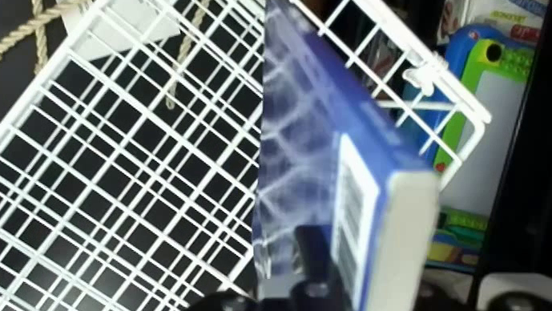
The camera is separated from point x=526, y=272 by 81.9 centimetres.
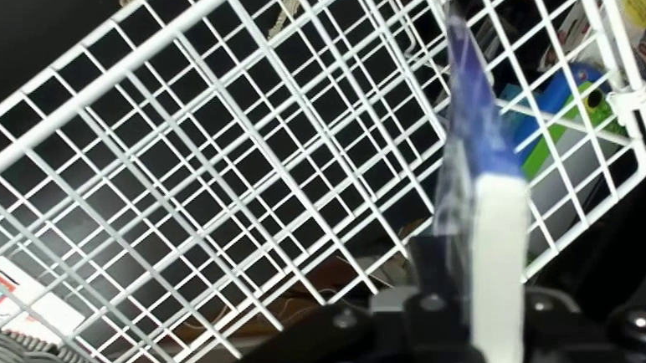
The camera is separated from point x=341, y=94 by 68.7 centimetres.
